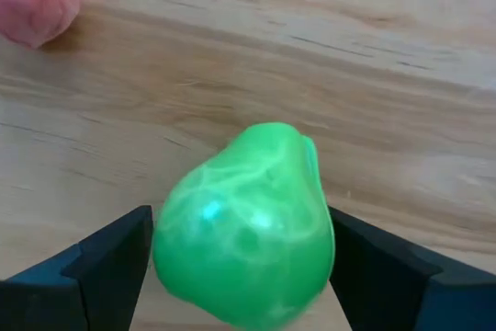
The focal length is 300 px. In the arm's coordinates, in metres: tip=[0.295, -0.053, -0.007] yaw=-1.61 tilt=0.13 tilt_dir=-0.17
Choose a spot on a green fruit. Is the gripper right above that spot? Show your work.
Green fruit: at (248, 231)
Where the gripper would land: (235, 218)
Error right in the image ≈ -0.001 m
Error up in the image ≈ 0.012 m (measured in the arm's xy plane; from this camera angle, the point appears below the landing spot)
Image right, in the arm's axes = (cos(yaw), sin(yaw)) = (cos(-1.61), sin(-1.61)) = (-0.039, -0.999)
Image up, in the arm's axes = (-sin(yaw), cos(yaw)) = (0.999, -0.039)
Move = error right × image right + error up × image up = -0.001 × (-0.039, -0.999) + 0.012 × (0.999, -0.039) = (0.012, 0.001) m
Goal = tip + move = (0.295, -0.053) + (0.012, 0.001) = (0.307, -0.052) m
Distance to move = √(0.012² + 0.001²) = 0.012 m
Lined up (within 0.02 m)? 0.012 < 0.02, so yes
